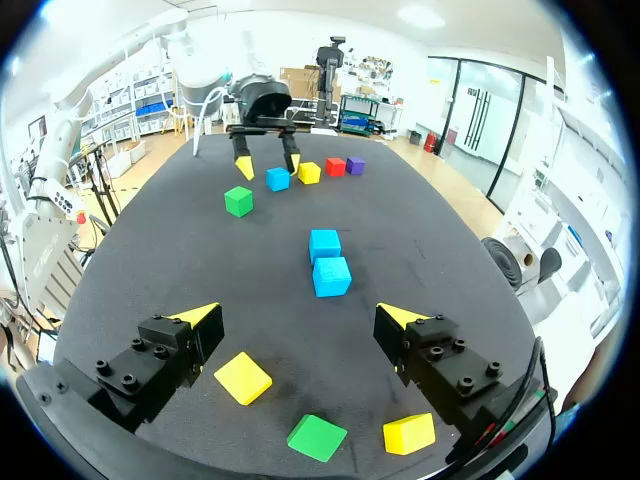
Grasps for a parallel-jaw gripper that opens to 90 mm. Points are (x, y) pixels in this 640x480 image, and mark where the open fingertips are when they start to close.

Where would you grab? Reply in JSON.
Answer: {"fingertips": [[263, 186], [291, 180]]}

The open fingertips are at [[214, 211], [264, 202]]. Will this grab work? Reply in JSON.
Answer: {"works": true}

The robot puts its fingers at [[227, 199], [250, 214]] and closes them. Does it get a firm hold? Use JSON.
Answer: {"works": true}

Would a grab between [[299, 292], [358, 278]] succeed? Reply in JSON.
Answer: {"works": true}

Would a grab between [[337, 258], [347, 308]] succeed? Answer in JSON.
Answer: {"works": false, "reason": "blocked"}

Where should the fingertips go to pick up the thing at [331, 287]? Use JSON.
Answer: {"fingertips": [[304, 283], [352, 280]]}

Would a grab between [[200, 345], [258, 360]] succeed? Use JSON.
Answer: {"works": false, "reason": "finger_hits_object"}

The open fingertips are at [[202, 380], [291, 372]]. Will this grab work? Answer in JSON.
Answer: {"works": true}

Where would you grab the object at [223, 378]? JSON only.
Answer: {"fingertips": [[225, 359], [271, 404]]}

